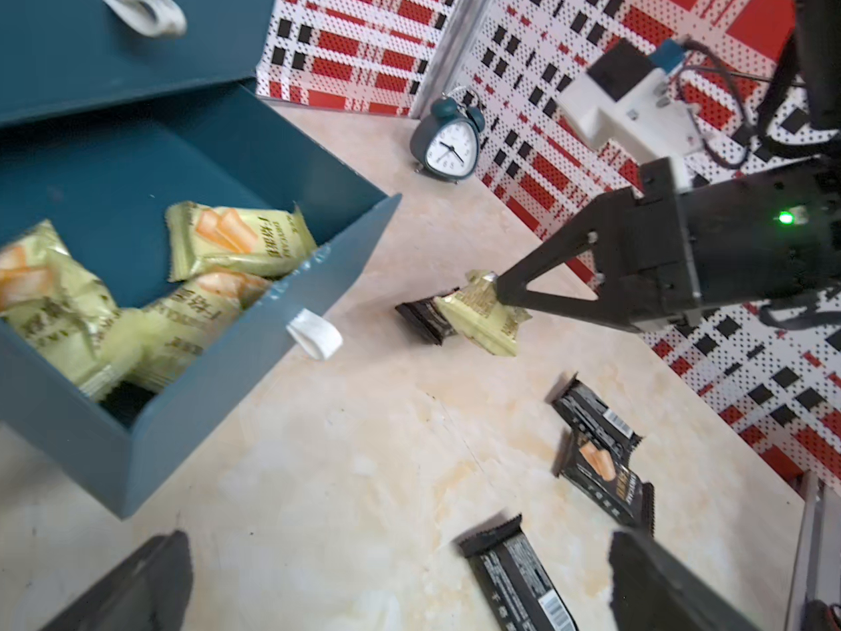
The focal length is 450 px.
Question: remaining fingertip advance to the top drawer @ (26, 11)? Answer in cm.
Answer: About 10.3 cm.

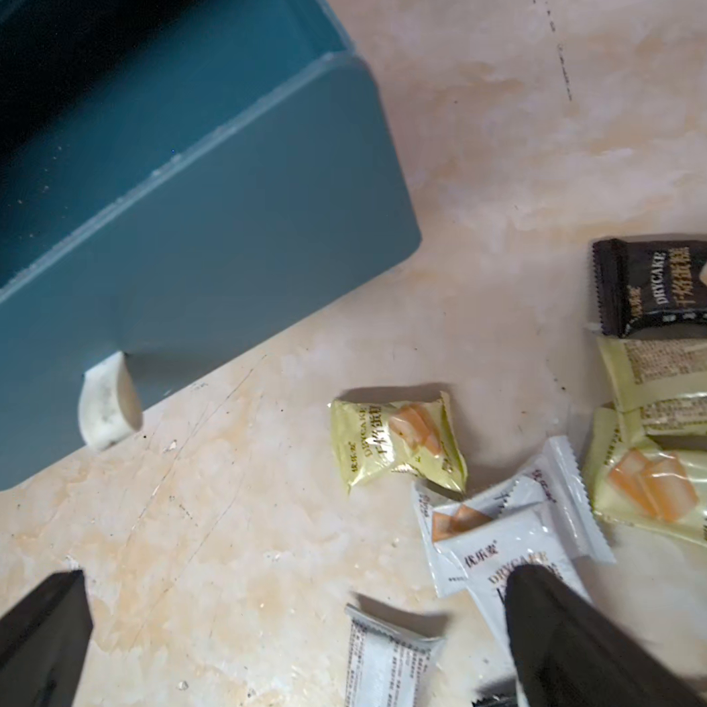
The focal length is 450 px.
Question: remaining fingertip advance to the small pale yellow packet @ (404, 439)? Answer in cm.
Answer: About 13.7 cm.

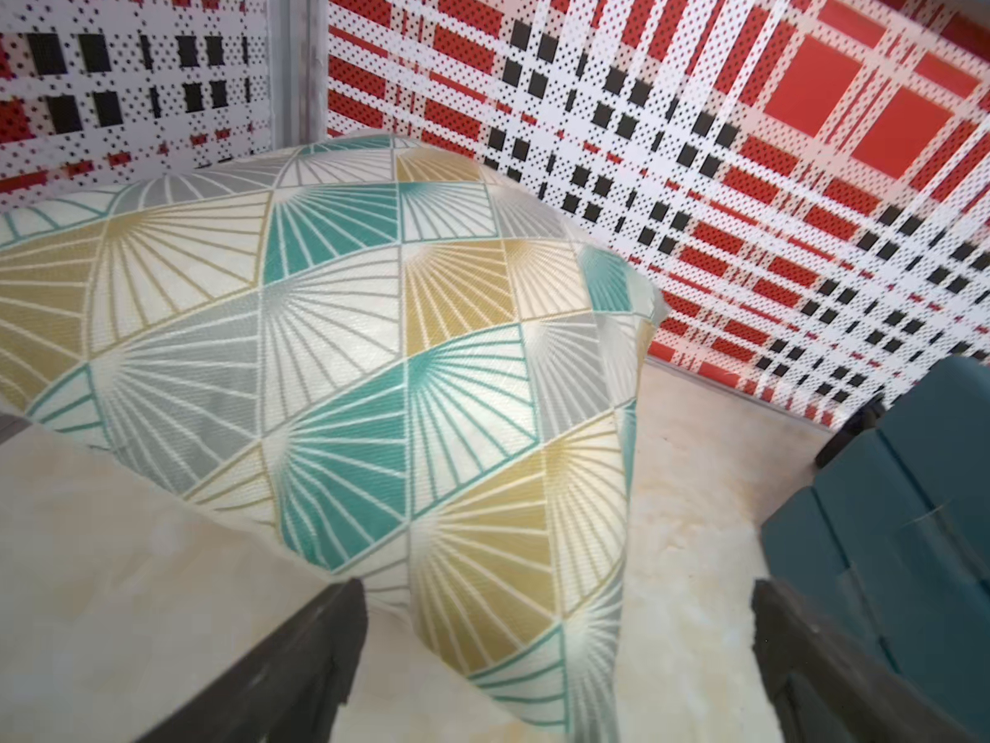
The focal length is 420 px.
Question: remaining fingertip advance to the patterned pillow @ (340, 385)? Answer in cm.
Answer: About 11.7 cm.

